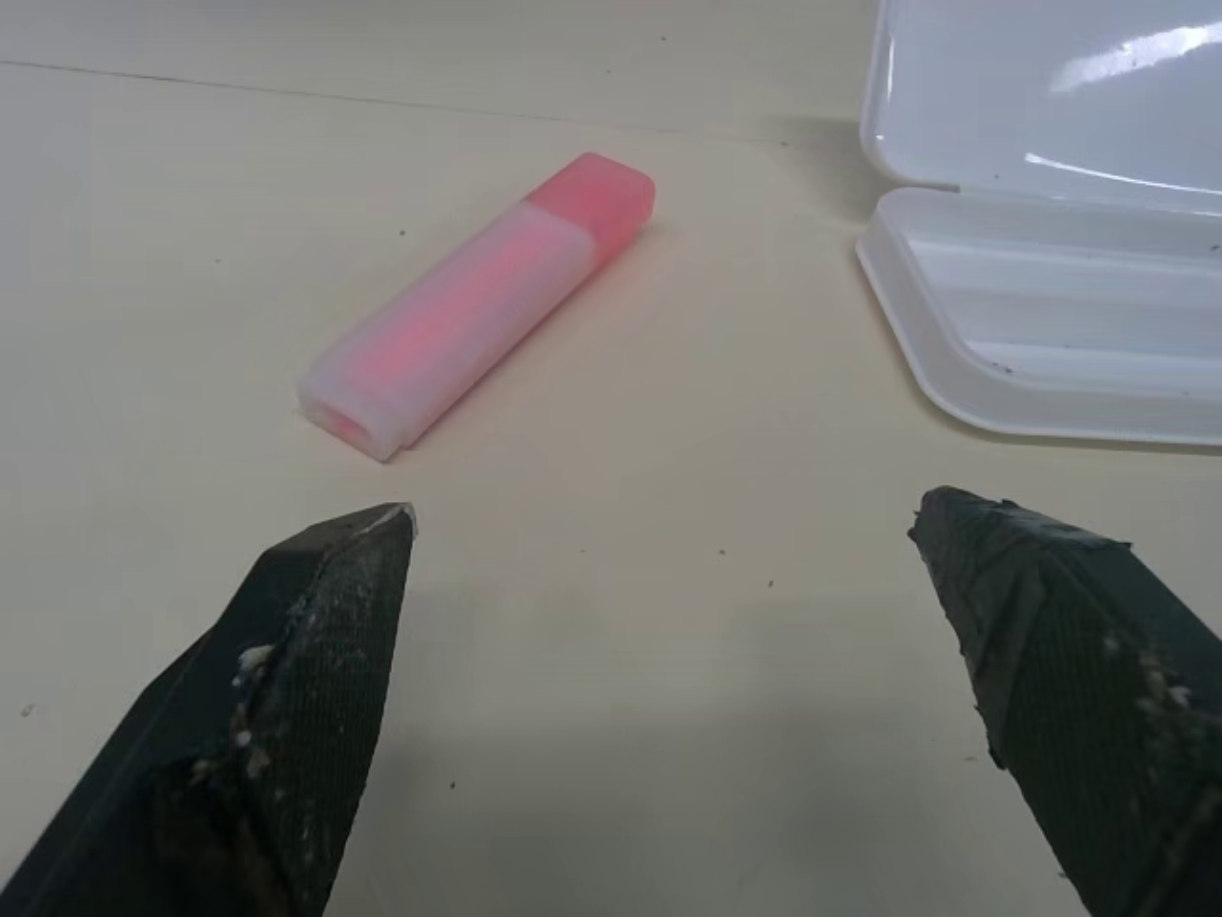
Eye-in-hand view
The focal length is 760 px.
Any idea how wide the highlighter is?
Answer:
Looks like 2.7cm.
